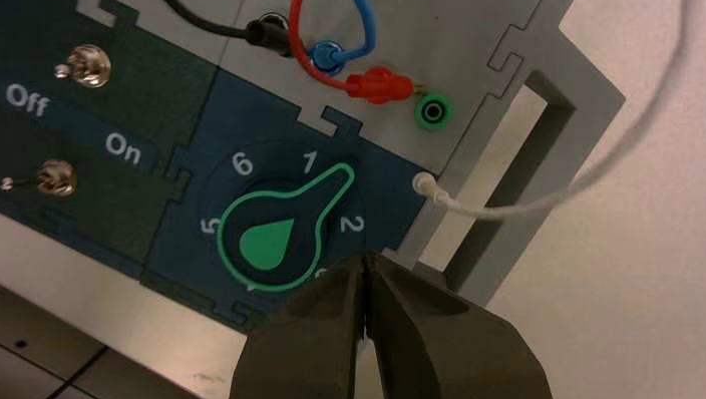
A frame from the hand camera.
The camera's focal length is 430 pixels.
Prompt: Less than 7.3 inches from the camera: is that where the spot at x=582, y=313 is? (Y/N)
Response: N

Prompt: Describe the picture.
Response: A dark two-fingered gripper reaches over a panel of interlocking pieces with toggle switches, a numbered dial outlined in green, and coloured cables and plugs.

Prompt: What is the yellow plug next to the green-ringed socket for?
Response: The plug next to the green-ringed socket is red, not yellow, and its exact purpose isn't shown.

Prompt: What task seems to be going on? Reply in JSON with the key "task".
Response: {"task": "manipulating a task board with switches, a dial and cable plugs"}

